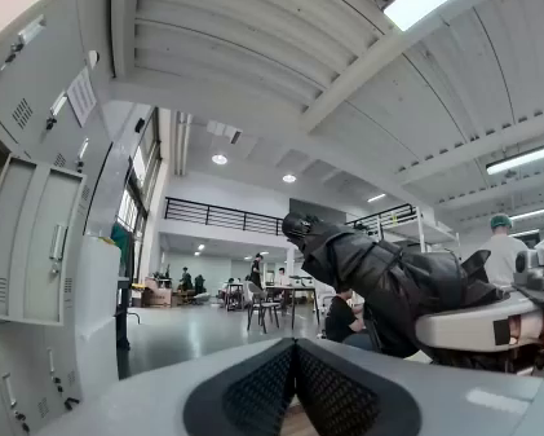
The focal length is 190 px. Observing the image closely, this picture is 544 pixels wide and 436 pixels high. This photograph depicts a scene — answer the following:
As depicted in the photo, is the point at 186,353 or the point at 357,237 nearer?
the point at 357,237

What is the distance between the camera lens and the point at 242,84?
1.744m

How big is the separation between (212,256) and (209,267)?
0.319 metres

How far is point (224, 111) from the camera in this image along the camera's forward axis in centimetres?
180.9

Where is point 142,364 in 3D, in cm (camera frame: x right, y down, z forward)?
(-126.9, 131.9, 138.1)

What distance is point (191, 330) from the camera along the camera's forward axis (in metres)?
2.646

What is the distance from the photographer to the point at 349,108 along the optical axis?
6.251ft

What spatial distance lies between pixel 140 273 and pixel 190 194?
272.9 centimetres

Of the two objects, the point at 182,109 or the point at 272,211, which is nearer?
the point at 182,109

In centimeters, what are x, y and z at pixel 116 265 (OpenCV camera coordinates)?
(-114.6, 31.4, 122.7)

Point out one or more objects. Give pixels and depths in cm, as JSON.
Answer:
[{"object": "umbrella", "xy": [388, 282], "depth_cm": 16.0}]

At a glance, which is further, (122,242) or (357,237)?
(122,242)

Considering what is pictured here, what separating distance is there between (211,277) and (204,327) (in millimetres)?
2764

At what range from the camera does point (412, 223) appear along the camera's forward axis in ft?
6.808

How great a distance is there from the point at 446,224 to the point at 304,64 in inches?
182.06

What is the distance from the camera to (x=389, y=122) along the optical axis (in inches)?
77.49

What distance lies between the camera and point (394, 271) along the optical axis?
16.1 cm

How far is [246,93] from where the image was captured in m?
1.840
